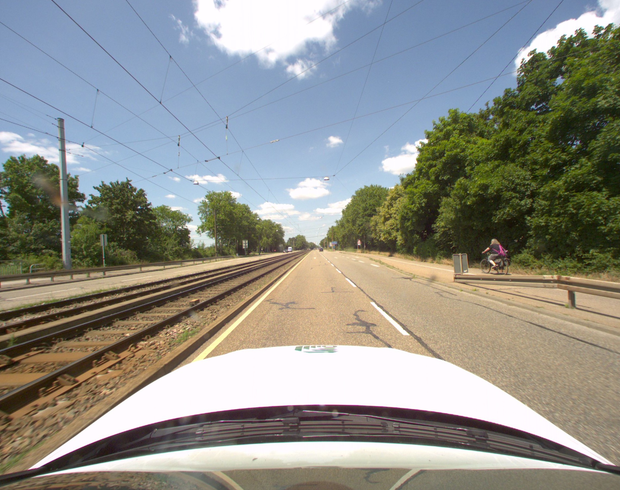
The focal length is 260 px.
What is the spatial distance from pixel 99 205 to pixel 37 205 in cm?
747

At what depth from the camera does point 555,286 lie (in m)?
6.09

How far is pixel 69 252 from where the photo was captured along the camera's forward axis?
21.6 m

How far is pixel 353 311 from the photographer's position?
646 centimetres

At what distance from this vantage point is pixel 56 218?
2620cm

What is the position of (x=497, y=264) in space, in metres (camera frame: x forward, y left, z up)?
(11.79, -8.60, -0.90)

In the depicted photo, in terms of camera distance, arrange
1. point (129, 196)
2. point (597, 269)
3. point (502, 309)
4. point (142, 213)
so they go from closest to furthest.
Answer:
1. point (502, 309)
2. point (597, 269)
3. point (129, 196)
4. point (142, 213)

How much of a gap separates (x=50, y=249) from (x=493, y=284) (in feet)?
108

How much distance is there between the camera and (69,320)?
6.32 meters

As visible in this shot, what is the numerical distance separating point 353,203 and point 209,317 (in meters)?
68.7

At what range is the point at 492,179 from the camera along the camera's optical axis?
42.9 ft

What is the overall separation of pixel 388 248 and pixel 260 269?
1112 inches

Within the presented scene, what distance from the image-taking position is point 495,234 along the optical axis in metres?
14.7

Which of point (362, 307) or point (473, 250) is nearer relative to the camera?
point (362, 307)

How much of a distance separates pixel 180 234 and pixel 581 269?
49095 mm

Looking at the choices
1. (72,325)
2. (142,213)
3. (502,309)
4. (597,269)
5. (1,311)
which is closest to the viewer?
(72,325)

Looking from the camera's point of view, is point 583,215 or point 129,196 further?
point 129,196

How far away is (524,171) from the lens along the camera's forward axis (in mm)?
12223

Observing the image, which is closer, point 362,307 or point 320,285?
point 362,307

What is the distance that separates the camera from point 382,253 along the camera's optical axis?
43961mm

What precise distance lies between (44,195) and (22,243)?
17.9 ft

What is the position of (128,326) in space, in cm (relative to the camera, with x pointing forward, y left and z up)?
(561, 391, -173)

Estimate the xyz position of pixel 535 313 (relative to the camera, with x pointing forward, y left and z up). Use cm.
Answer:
(595, -525, -157)
